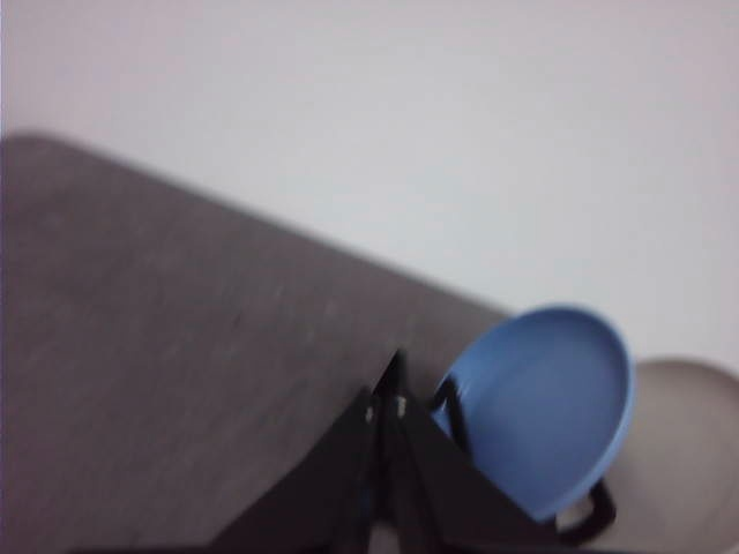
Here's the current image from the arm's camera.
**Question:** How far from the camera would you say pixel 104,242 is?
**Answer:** 22.1 in

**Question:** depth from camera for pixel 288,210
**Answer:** 30.5 in

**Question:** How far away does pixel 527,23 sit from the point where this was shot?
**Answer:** 26.1 in

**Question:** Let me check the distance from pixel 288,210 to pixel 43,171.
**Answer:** 12.0 in

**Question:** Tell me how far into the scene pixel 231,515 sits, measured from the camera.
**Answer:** 14.0 in

